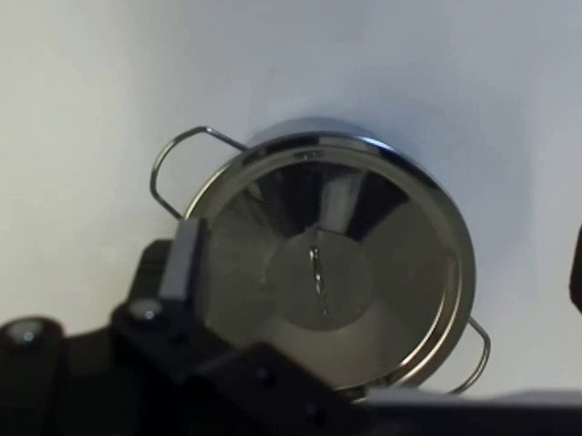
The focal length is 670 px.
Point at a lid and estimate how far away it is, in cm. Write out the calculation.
Position in the image: (340, 245)
Endpoints: (197, 196), (469, 312)
Size in pixels = √((469 - 197)² + (312 - 196)²) = 296 px
True size ≈ 9.6 cm
Distance = focal length · true size / size in pixels = 670 · 9.6 / 296 = 21.7 cm
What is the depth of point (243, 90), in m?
0.276
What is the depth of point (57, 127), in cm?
28.8
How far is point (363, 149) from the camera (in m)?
0.207
